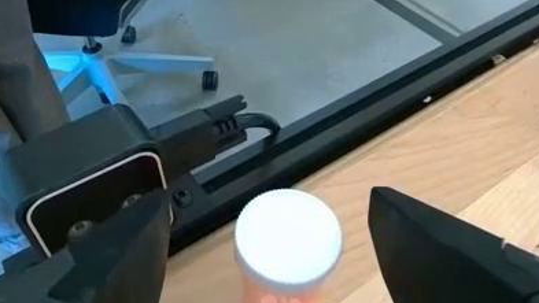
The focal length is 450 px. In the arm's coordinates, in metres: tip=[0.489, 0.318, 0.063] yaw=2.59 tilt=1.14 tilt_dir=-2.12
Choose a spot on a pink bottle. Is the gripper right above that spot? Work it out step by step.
Pink bottle: at (287, 268)
Going straight down, the gripper lands at: (276, 219)
Gap right in the image ≈ 0.002 m
Gap up in the image ≈ -0.013 m
Image right, in the arm's axes = (cos(yaw), sin(yaw)) = (cos(2.59), sin(2.59)) = (-0.852, 0.524)
Image up, in the arm's axes = (-sin(yaw), cos(yaw)) = (-0.524, -0.852)
Move = gap right * image right + gap up * image up = 0.002 * (-0.852, 0.524) + (-0.013) * (-0.524, -0.852) = (0.005, 0.012) m
Goal = tip + move = (0.489, 0.318) + (0.005, 0.012) = (0.494, 0.330) m
Distance to move = sqrt(0.005^2 + 0.012^2) = 0.013 m
Lined up (within 0.02 m)? 0.013 < 0.02, so yes
